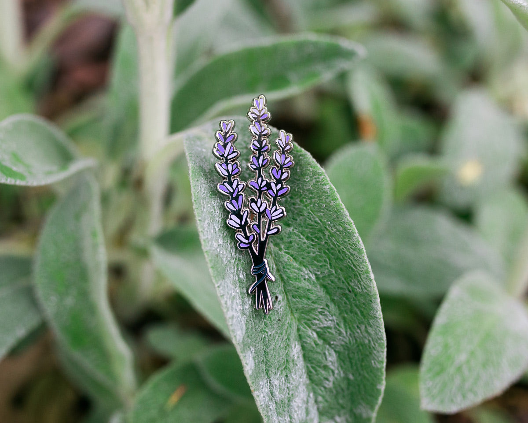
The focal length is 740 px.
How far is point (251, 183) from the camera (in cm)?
15.2
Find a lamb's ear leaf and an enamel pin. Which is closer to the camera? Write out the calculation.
Lamb's ear leaf: pixel (81, 291), depth ≈ 18.4 cm
Enamel pin: pixel (262, 187), depth ≈ 15.2 cm
Depths: 15.2 < 18.4
Closer to the camera: enamel pin
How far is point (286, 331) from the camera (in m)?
0.150
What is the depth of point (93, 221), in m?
0.177
